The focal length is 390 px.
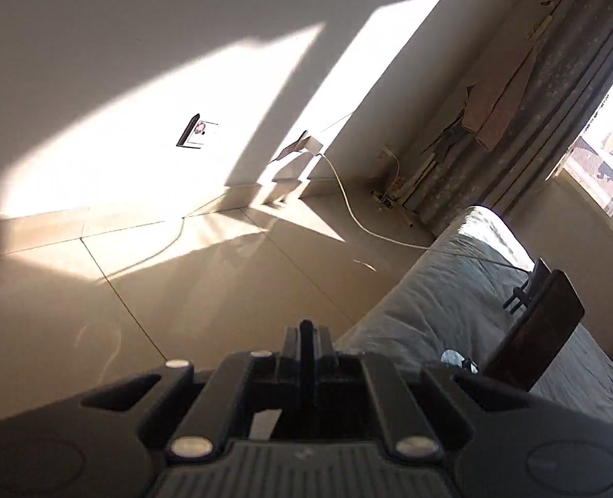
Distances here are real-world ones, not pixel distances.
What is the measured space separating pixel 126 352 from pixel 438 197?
6.931 ft

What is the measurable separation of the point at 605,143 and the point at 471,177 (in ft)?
3.379

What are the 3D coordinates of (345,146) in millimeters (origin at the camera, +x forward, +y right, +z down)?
(1650, 170, -449)

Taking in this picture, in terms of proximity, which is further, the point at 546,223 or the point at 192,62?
the point at 546,223

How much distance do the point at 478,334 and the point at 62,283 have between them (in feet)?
2.447

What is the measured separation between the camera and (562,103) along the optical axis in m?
1.831

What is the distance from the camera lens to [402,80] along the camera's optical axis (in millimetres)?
1538

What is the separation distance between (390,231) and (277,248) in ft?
3.117

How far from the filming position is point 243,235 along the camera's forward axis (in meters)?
1.209

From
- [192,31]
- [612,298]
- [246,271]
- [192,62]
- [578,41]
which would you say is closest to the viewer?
[192,31]

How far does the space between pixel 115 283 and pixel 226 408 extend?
792mm

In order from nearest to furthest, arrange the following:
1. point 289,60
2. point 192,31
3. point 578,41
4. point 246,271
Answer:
point 192,31 < point 289,60 < point 246,271 < point 578,41

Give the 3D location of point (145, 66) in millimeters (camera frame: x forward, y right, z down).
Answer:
(587, -286, -323)

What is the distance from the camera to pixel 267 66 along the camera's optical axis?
0.849 meters

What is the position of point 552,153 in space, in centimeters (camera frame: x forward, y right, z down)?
(194.1, 149.2, -57.1)

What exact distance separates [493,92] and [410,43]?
0.861 meters

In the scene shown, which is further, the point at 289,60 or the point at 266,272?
the point at 266,272

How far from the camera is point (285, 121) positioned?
3.663ft

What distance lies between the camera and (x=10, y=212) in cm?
56.1

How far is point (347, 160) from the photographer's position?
70.70 inches

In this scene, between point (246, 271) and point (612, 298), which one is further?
point (612, 298)

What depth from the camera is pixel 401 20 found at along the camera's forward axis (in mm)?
1123

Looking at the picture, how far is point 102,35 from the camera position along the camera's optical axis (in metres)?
0.468
